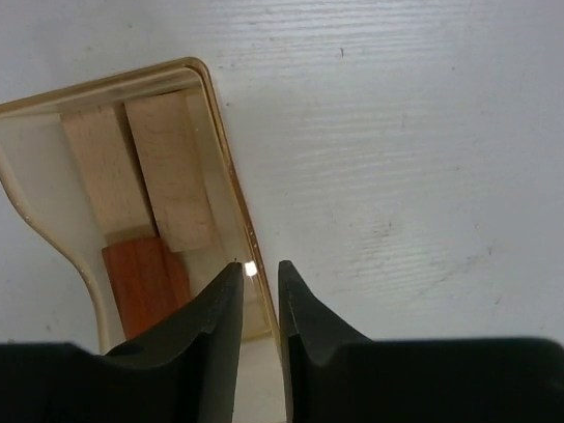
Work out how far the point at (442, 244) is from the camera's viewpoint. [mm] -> Estimated at 233 mm.
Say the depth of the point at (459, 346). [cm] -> I'd say 3.3 cm.
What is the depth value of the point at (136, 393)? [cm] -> Its depth is about 4.8 cm.
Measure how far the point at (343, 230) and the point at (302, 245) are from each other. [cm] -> Around 2.4 cm.
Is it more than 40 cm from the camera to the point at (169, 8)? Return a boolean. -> False
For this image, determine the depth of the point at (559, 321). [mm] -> 257 mm or so.
